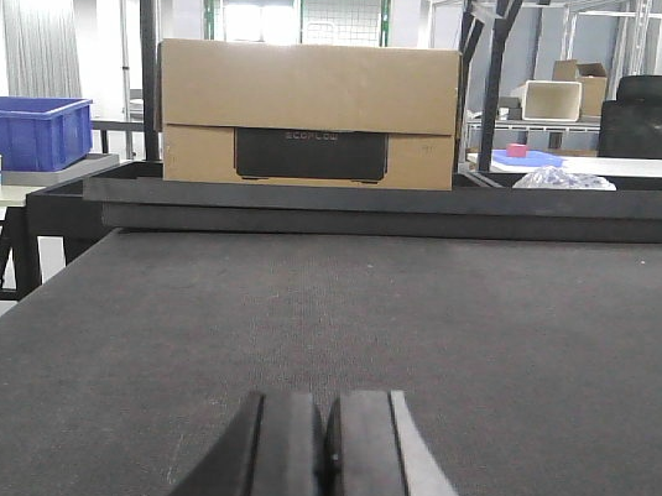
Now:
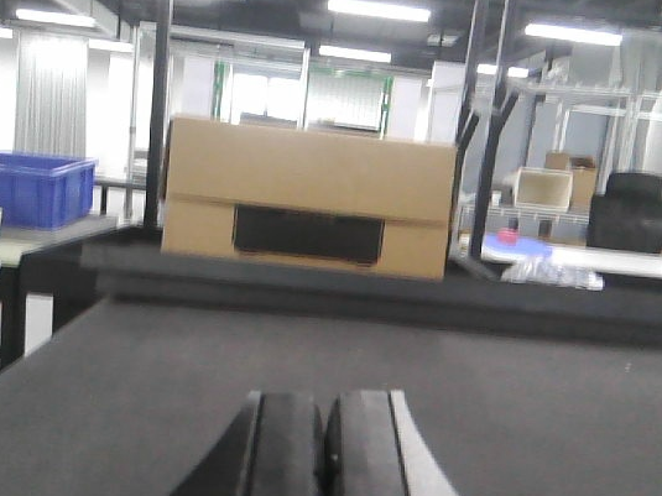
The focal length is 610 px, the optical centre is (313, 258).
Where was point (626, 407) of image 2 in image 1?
[640, 300]
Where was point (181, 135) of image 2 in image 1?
[171, 57]
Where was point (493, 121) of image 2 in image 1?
[497, 29]
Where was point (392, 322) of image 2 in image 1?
[401, 237]
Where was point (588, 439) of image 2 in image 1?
[601, 332]
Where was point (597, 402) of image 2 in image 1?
[610, 298]
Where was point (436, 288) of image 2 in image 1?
[445, 200]
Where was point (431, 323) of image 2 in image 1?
[440, 236]
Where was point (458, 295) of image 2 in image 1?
[467, 205]
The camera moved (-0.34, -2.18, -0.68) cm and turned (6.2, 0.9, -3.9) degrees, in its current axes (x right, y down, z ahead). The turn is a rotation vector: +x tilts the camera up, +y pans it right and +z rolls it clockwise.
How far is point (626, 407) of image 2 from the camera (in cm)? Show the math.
Same point in image 1: (640, 300)
Lens distortion: small
Without the rotation = (640, 300) rotated by (-6.2, -0.9, 3.9) degrees = (627, 389)
Disparity in y = 389 - 407 = -18 px
Pixels from centre = 389 - 258 = 131 px
Depth = (focal length · move down - pixels from centre · move ahead) / disparity = (610 · (-2.18) - 131 · (-0.68)) / (-18) = (-1329.8 - (-89.08)) / (-18) = -1240.72 / (-18) = 68.9 cm
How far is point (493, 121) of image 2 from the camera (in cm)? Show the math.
Same point in image 1: (497, 29)
Lens distortion: small
Without the rotation = (497, 29) rotated by (-6.2, -0.9, 3.9) degrees = (493, 115)
Disparity in y = 115 - 121 = -6 px, too small to triangulate
Depth ≈ 174.5 cm
